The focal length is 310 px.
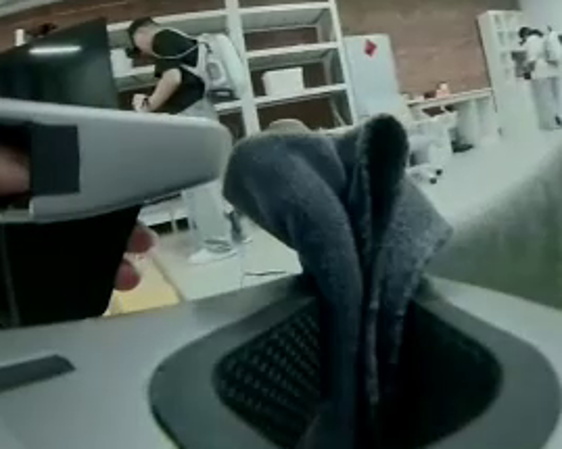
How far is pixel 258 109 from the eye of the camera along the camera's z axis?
3283 mm

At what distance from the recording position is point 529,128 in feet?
11.145

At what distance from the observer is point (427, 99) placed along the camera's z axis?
3.275 meters

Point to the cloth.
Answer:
(343, 264)

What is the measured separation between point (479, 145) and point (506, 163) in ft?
3.748

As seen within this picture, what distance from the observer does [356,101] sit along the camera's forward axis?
2.853 m

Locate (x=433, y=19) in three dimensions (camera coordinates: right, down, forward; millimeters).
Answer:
(2021, -2736, 3296)

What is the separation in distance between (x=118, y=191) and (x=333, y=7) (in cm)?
319.5

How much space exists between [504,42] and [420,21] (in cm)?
143.8

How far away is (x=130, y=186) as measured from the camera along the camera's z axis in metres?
0.096

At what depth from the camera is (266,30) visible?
10.154 ft

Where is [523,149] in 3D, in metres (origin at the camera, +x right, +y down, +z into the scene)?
(2.568, -0.663, 2.664)

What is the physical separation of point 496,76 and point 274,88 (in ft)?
11.256

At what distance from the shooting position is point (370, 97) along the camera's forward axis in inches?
111.96

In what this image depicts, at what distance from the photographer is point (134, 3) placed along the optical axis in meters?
2.859
